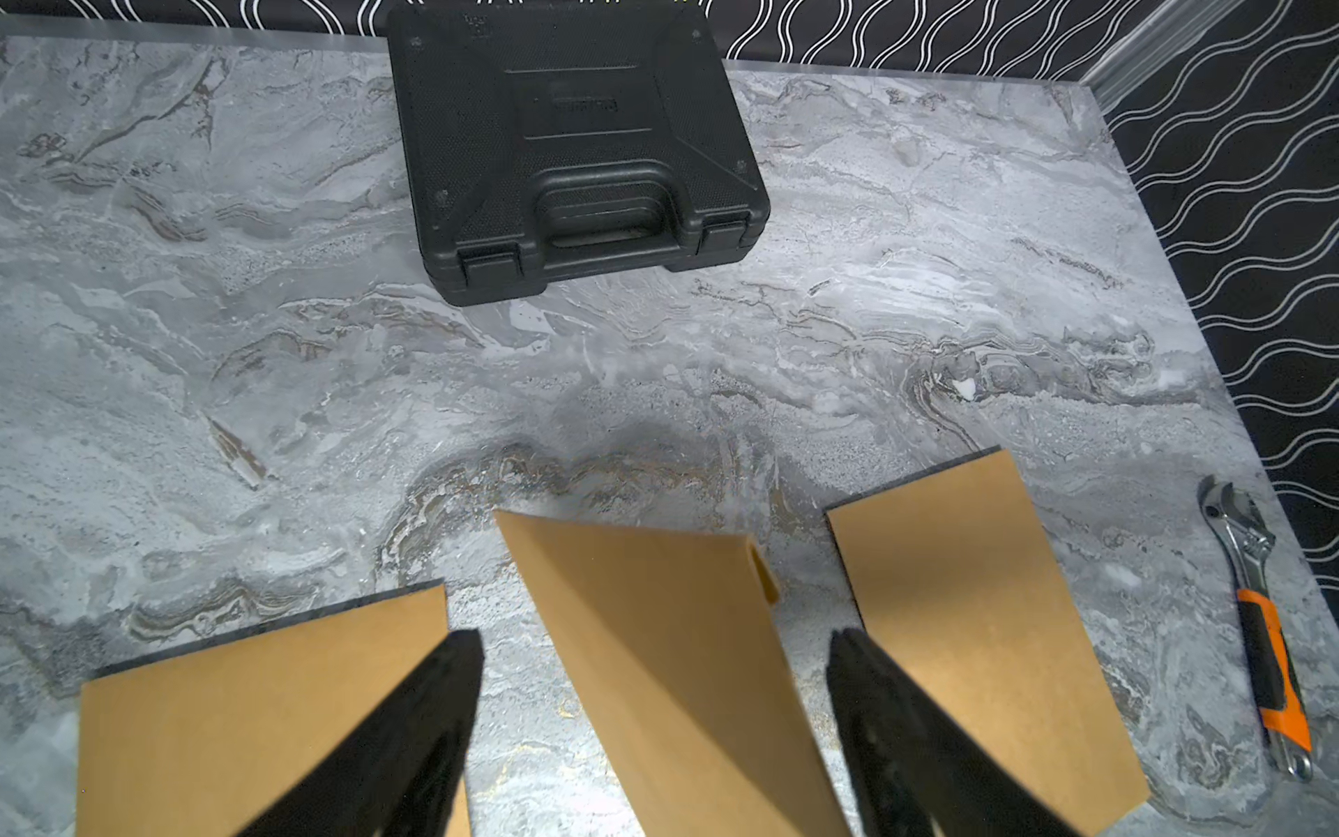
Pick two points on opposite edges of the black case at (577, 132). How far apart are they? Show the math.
Physical span ≈ 22.1 cm
Opposite edges: (407, 160), (736, 107)
Span in the image = √((736 - 407)² + (160 - 107)²) = 333 px
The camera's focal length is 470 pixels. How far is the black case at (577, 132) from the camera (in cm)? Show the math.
Distance = focal length · physical span / span in the image = 470 · 22.1 / 333 = 31.2 cm
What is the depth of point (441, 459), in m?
0.30
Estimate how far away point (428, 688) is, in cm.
7.8
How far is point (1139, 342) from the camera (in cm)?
44.5
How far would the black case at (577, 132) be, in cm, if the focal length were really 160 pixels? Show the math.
Distance = focal length · physical span / span in the image = 160 · 22.1 / 333 = 10.6 cm
